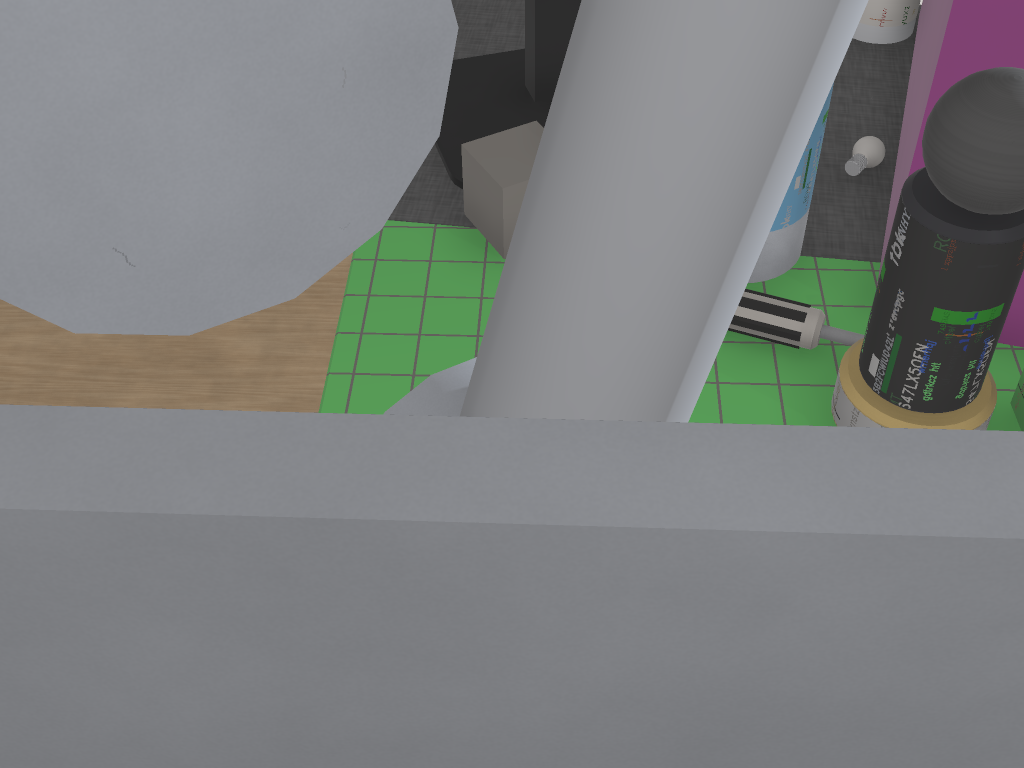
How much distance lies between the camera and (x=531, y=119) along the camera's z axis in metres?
0.92

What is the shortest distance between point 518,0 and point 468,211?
0.31 metres

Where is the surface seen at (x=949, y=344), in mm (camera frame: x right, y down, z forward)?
(220, -20, 630)

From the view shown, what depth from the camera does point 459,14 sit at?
1055 millimetres

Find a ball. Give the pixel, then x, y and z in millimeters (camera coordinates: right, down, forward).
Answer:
(979, 142), at (206, -106, 551)

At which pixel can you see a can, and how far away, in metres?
[940, 300], 0.614 metres

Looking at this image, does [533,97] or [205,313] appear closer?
[205,313]

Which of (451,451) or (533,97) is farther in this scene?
(533,97)

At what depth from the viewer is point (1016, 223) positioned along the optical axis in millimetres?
589

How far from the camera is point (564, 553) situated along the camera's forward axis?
17.5 centimetres

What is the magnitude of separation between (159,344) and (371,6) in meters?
1.78

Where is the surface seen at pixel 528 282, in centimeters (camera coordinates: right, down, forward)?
(0.5, -3.3, 40.3)

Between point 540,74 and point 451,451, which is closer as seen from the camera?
point 451,451

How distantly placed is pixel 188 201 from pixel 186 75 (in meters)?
0.03

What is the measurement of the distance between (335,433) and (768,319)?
594mm

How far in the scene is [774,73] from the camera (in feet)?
1.13

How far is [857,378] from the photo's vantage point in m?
0.69

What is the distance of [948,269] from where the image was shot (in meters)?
0.60

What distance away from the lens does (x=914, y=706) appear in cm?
19.8
